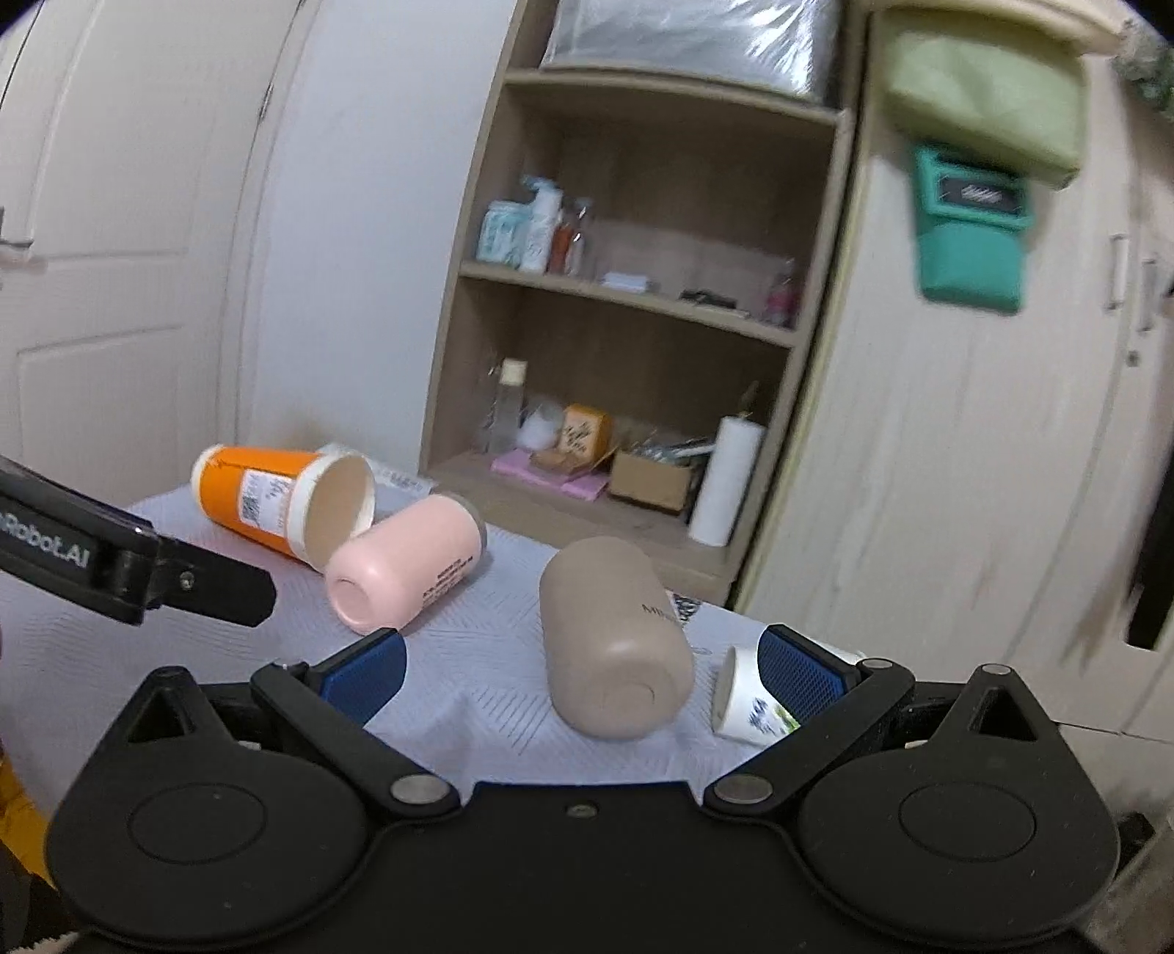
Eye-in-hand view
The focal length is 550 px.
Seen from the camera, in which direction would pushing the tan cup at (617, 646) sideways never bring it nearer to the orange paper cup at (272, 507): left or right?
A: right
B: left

A

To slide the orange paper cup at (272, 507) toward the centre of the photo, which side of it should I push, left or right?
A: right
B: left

B

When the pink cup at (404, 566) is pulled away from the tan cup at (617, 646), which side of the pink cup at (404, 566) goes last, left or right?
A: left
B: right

B

